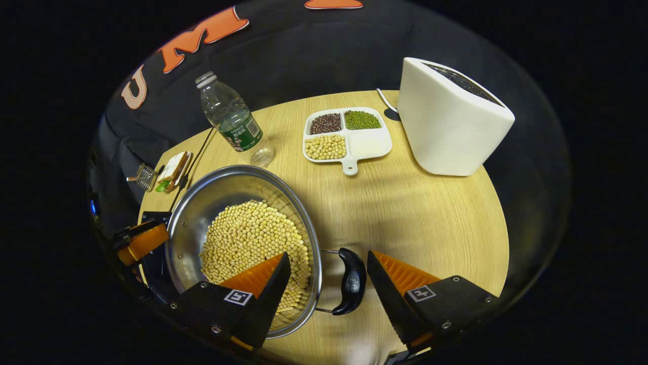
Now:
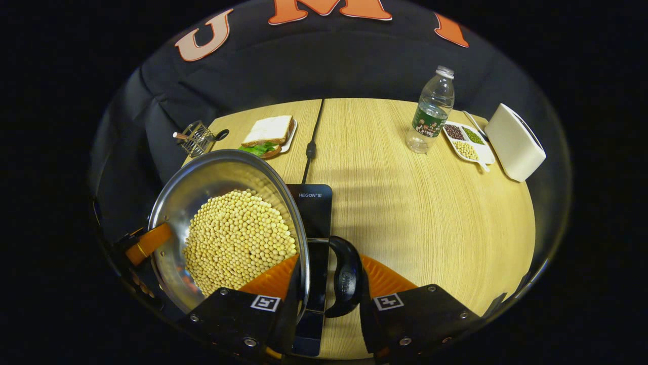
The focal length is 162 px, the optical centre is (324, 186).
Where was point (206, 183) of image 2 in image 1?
[223, 194]
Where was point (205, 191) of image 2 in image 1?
[222, 201]
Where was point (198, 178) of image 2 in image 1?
[215, 191]
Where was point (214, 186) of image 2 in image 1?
[231, 197]
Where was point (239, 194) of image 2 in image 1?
[256, 205]
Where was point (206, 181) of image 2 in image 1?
[224, 192]
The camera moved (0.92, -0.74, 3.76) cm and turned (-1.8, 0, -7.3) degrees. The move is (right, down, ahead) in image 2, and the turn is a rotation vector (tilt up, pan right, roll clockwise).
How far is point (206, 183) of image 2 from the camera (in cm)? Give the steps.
Same point in image 1: (223, 194)
Lens distortion: too large to triangulate
Depth ≈ 19.8 cm
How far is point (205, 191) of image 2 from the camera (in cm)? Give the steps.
Same point in image 1: (222, 201)
Lens distortion: too large to triangulate
Depth ≈ 20.4 cm
